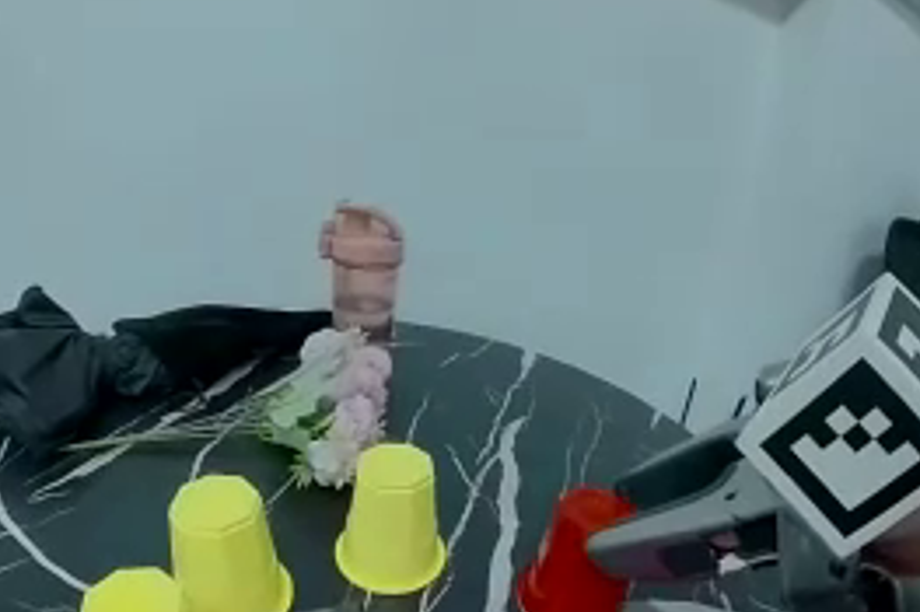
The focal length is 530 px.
For my depth test, please say which of the yellow cup at (386,554) and the pink bottle at (362,243) is the farther object.
Answer: The pink bottle.
Which one is less deep in the scene, the black cloth at (29,372) or the red cup at (564,596)?
Answer: Looks like the red cup.
What's the actual width across the yellow cup at (386,554) in millimeters?
Answer: My estimate is 54 millimeters.
How far from the pink bottle at (362,243) is the yellow cup at (386,554) in millimeters?
Answer: 366 millimeters or so.
